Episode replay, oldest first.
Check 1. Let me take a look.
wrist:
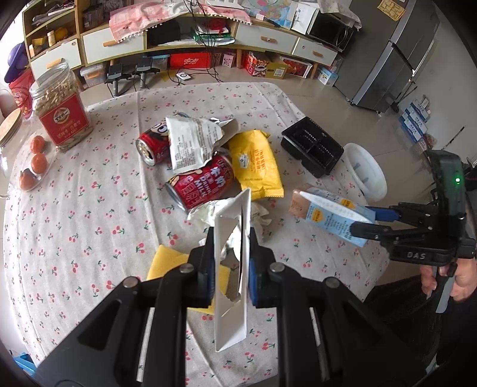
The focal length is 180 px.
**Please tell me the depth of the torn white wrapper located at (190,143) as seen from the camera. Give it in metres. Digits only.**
0.233

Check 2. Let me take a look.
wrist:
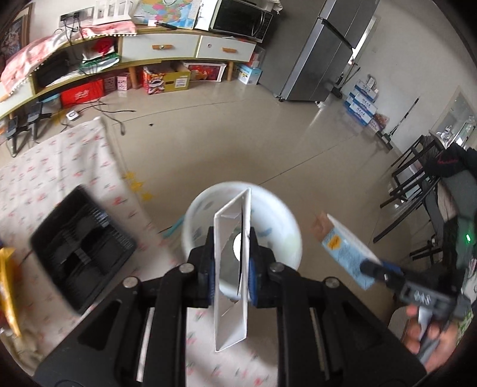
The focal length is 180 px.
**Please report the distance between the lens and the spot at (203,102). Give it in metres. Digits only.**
1.022

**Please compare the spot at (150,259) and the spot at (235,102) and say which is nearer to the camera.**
spot at (150,259)

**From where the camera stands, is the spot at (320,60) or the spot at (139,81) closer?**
spot at (139,81)

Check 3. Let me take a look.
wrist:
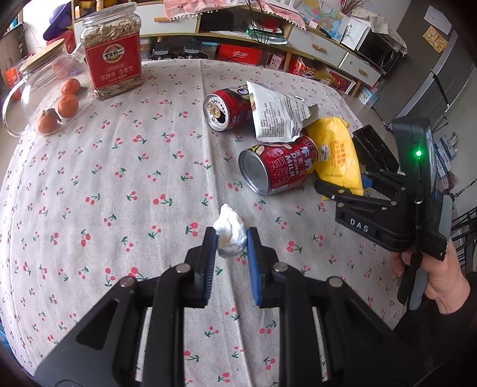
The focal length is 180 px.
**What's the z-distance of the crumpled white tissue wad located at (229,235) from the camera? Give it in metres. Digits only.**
0.118

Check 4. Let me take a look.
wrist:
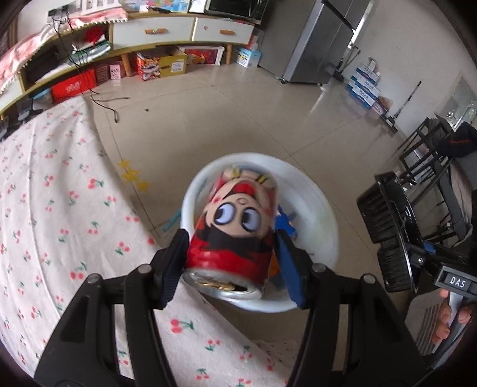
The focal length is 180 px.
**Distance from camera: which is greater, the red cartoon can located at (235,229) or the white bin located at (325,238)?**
white bin

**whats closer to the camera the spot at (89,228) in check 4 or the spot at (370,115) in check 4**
spot at (89,228) in check 4

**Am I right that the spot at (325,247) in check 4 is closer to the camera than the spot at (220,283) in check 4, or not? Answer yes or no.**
No

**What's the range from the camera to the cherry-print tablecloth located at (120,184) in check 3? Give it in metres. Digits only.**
0.166

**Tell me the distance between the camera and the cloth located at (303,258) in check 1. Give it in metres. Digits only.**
0.244

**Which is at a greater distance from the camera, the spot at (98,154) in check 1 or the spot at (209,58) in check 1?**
spot at (209,58) in check 1

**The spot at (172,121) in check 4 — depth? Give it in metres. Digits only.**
0.691

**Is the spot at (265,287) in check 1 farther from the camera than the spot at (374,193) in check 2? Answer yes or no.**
No

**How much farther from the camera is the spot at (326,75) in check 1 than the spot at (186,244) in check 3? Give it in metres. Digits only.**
1.205

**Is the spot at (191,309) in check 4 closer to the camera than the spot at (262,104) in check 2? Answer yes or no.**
Yes

